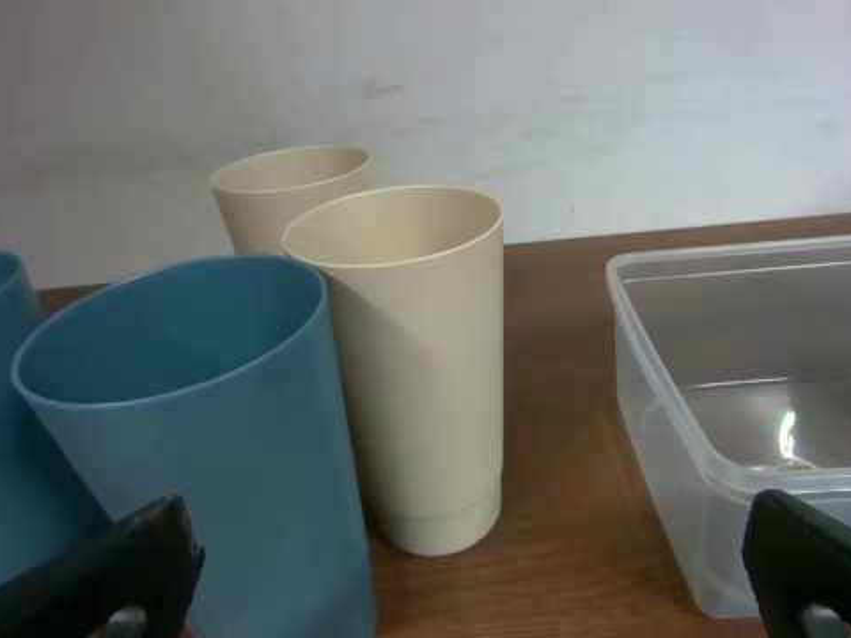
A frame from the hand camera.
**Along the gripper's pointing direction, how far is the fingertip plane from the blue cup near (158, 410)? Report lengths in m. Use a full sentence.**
The along-axis distance from the fingertips to the blue cup near (158, 410) works out to 0.059 m.

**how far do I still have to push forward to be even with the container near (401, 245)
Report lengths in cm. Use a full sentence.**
The forward distance from the fingertips along the tool axis to the container near (401, 245) is 20.7 cm.

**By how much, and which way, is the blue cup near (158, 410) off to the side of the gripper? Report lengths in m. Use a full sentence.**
I need to move sideways to line up with the blue cup near (158, 410), and the move is 0.087 m left.

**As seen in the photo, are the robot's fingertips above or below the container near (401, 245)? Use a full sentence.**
In the photo, the robot's fingertips are below the container near (401, 245).

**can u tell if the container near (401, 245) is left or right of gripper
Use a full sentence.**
To center on the container near (401, 245), the arm must translate left.

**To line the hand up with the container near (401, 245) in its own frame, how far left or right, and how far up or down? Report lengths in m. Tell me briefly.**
Go 0.038 m left and 0.022 m down.

